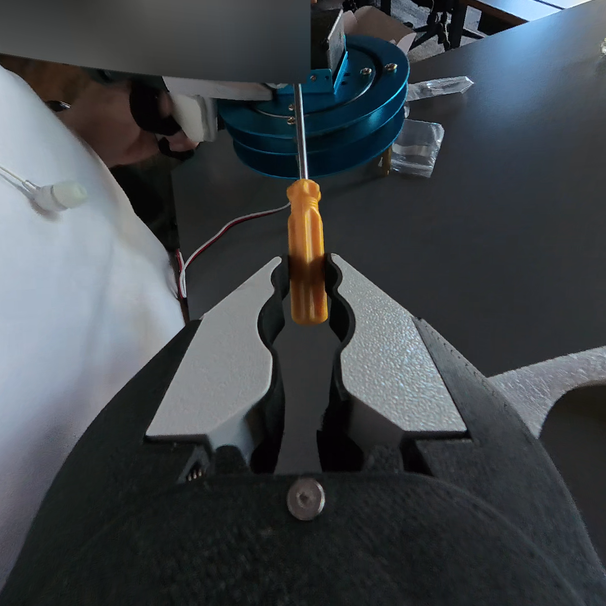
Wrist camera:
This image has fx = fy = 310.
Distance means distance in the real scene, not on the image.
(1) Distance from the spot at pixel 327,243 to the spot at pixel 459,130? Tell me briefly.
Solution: roughly 157 mm
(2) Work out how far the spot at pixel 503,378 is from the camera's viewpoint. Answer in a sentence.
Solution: That's 140 mm.
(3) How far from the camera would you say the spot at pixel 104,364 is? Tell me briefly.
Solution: Approximately 160 mm.
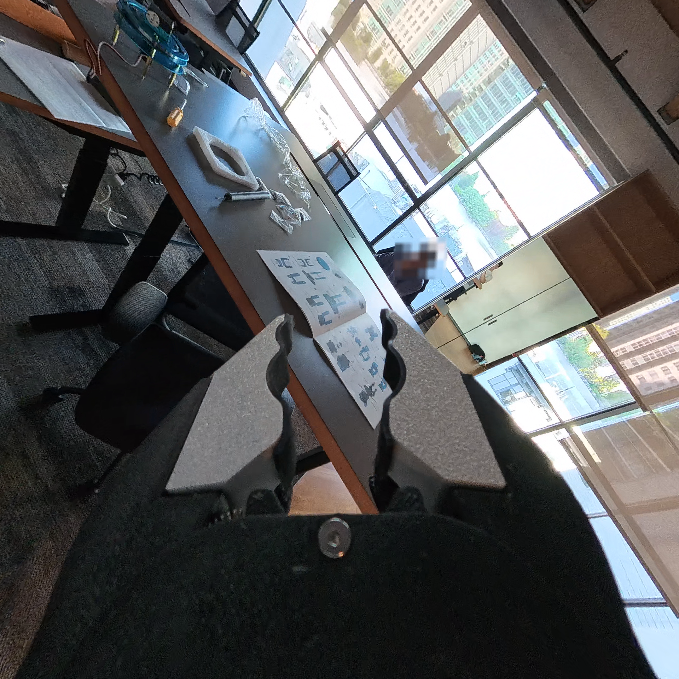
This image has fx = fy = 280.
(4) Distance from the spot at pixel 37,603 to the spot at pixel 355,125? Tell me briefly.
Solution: roughly 4925 mm
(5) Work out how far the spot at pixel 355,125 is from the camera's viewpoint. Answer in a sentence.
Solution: That's 3887 mm.
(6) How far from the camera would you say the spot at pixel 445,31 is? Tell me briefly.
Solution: Approximately 3188 mm.
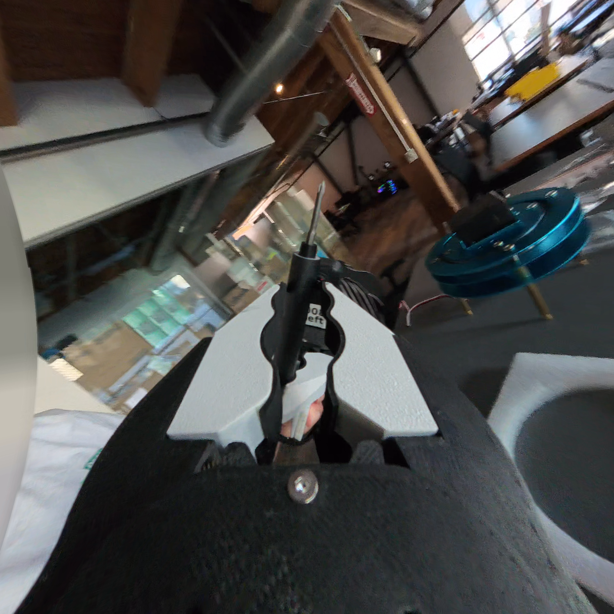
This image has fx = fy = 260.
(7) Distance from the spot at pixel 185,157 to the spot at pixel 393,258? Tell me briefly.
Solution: roughly 3011 mm
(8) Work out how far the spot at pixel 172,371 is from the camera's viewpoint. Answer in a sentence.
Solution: That's 81 mm.
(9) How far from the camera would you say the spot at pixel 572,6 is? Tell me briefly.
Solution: Approximately 4357 mm.
